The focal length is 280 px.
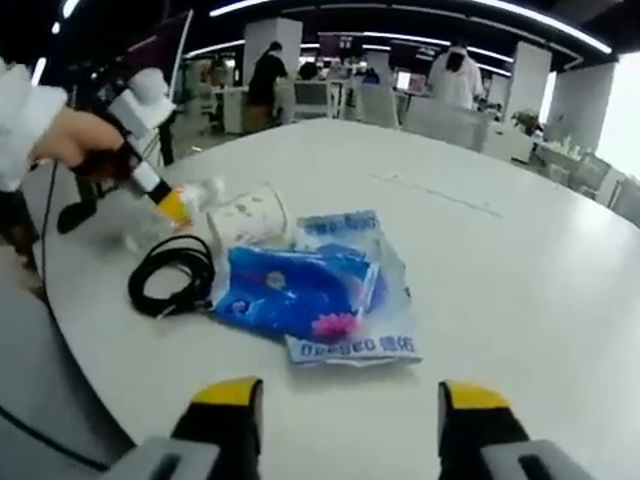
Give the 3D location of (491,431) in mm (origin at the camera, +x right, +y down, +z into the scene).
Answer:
(52, 59, 59)

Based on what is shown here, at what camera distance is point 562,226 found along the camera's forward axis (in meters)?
0.46

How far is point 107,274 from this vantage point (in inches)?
11.12

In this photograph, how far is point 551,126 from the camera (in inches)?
137.17

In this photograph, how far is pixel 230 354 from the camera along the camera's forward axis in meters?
0.21

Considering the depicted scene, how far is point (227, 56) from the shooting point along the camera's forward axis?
450.3cm

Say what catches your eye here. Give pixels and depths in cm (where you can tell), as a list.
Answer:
- bottle (195,192): 37.0 cm
- blue plastic bag (308,294): 24.4 cm
- cup (248,222): 30.6 cm
- cable (171,276)

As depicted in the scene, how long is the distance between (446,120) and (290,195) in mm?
1145

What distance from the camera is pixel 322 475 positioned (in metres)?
0.13

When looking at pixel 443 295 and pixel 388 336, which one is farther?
pixel 443 295

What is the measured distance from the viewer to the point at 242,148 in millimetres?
724

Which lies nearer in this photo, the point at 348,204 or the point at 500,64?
the point at 348,204

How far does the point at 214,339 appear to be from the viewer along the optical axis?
221 mm

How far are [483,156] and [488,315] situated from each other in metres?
0.86

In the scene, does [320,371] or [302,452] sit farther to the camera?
[320,371]

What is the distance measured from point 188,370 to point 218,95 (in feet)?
15.60

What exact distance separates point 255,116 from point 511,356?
395.3 centimetres

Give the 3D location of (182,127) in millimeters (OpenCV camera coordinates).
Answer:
(-2567, -2094, 4436)
